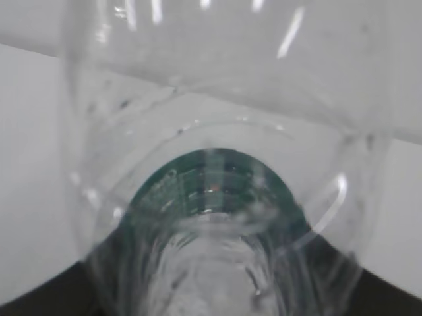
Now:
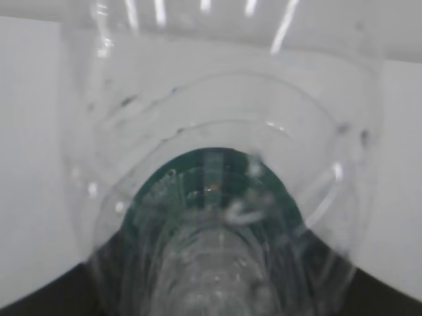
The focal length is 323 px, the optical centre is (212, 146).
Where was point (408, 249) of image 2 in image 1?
hidden
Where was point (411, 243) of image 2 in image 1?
hidden
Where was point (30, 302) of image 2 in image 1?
on the gripper
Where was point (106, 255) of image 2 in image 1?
on the gripper
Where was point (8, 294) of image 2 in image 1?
hidden
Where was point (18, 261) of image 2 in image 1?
hidden
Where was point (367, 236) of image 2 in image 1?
hidden
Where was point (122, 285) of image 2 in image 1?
on the gripper
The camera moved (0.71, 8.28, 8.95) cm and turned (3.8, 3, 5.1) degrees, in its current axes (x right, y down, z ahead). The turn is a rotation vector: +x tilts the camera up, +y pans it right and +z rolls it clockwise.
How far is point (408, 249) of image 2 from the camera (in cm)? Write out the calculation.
Match in image 1: hidden, so can't triangulate
Depth ≈ 18.1 cm
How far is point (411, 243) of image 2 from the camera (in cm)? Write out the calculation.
Match in image 1: hidden, so can't triangulate
Depth ≈ 18.3 cm
